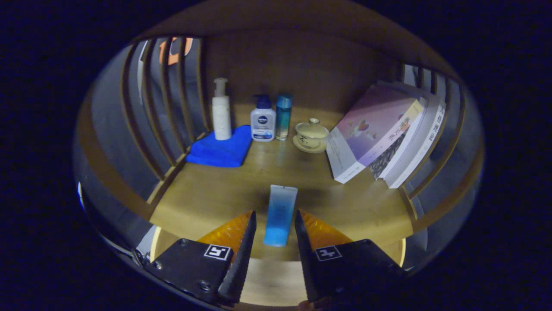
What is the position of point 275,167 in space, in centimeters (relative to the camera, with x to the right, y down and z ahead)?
(-0.8, 2.3, 28.7)

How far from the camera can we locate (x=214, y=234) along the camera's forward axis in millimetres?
83

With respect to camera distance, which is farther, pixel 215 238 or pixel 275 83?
pixel 275 83

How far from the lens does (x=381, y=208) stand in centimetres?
19.8

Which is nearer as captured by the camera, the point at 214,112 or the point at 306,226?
the point at 306,226

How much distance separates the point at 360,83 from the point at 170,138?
46.1 cm

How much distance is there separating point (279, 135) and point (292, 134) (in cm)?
3.9

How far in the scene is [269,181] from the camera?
0.254 m

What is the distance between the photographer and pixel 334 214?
0.651 ft

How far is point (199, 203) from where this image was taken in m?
0.196

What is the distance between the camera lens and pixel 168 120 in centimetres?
19.7

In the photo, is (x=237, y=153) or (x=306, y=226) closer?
(x=306, y=226)

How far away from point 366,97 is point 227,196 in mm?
377

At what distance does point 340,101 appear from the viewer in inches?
11.83

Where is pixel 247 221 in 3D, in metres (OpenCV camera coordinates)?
(-0.030, 0.069, 0.114)

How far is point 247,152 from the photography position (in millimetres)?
321

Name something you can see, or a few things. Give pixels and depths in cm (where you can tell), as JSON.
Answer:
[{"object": "white pump bottle", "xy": [221, 110], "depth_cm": 29.2}, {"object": "saucer", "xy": [314, 150], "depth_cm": 31.6}, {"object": "blue translucent tube", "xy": [279, 216]}, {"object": "folded blue cloth", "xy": [222, 149], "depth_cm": 28.8}, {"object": "white-and-blue pump bottle", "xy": [263, 121], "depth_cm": 31.1}, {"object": "slim teal bottle", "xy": [283, 116], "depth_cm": 32.2}]

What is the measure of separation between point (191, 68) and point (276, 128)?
11.55 inches
